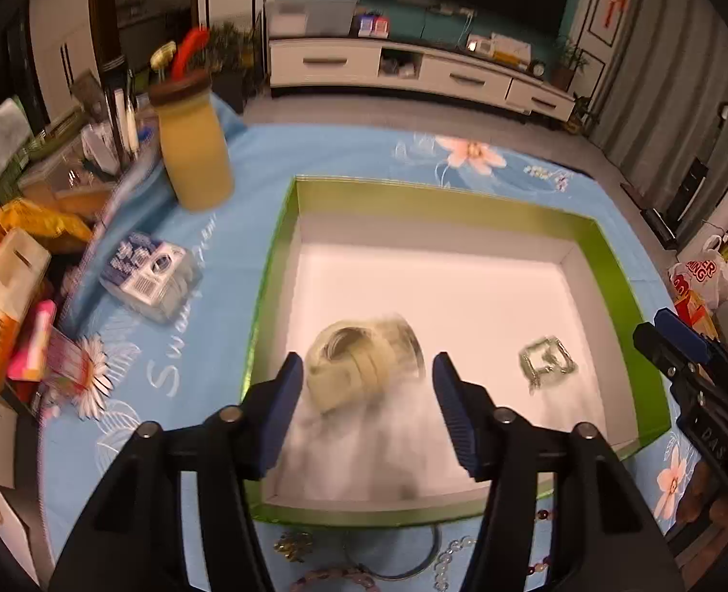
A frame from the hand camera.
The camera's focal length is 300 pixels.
The spot at pixel [520, 369] appears at a camera distance of 8.1 in.
In this photo, of the spot at pixel [579, 374] and the spot at pixel [247, 520], the one closer to the camera is the spot at pixel [247, 520].
The depth of the spot at pixel [486, 213] is 8.5 in.
The distance from the camera to the spot at pixel [315, 296] is 8.9 in.
As the crow flies, the spot at pixel [247, 520] to the spot at pixel [520, 369] is 8.7 in.
